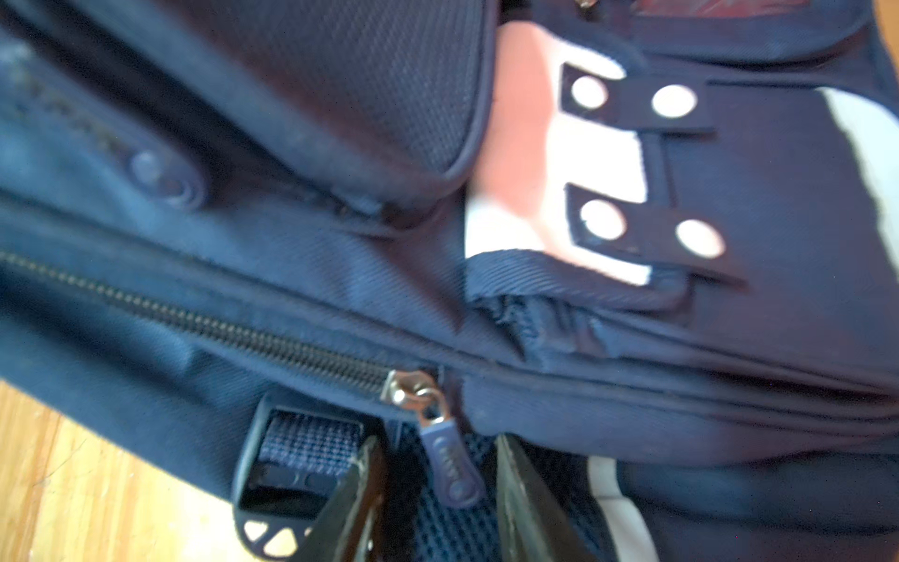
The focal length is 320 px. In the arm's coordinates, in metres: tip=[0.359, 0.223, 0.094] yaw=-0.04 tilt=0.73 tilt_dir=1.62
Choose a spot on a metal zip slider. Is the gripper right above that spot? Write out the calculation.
Metal zip slider: pixel (413, 393)
Where the gripper would land: (435, 450)
Offset right in the picture ≈ -0.004 m
Offset up in the picture ≈ 0.017 m
Picture right, in the arm's axes = (cos(yaw), sin(yaw)) = (cos(-0.04), sin(-0.04)) = (0.999, -0.040)
Picture up, in the arm's axes = (-sin(yaw), cos(yaw)) = (0.040, 0.999)
Move = offset right × picture right + offset up × picture up = -0.004 × (0.999, -0.040) + 0.017 × (0.040, 0.999) = (-0.003, 0.017) m
New position = tip + move = (0.359, 0.223) + (-0.003, 0.017) = (0.356, 0.240) m
Length of the move = √((-0.003)² + 0.017²) = 0.017 m
Lined up (within 0.02 m)? 0.017 < 0.02, so yes
